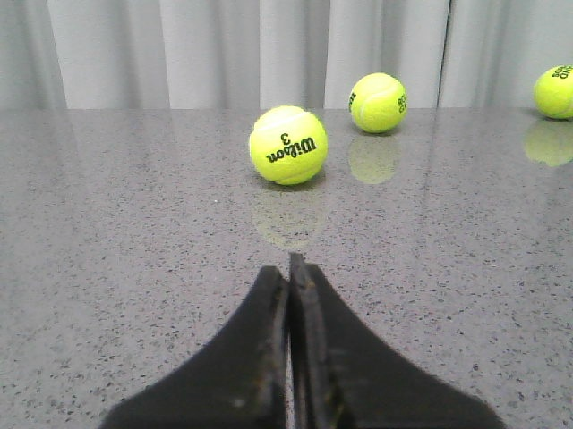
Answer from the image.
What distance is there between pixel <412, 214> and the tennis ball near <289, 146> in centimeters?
Estimated: 11.0 centimetres.

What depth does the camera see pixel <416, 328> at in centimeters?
It's roughly 22.1 centimetres from the lens.

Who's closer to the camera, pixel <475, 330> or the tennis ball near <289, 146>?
That's pixel <475, 330>.

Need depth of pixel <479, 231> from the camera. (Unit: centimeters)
That's 30.7 centimetres.

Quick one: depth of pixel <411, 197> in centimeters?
I'd estimate 36.2 centimetres.

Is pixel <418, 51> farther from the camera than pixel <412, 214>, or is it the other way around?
Looks like pixel <418, 51>.

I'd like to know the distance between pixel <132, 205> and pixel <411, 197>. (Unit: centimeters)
Close to 23.1 centimetres.

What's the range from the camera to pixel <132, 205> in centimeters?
It's 36.6 centimetres away.

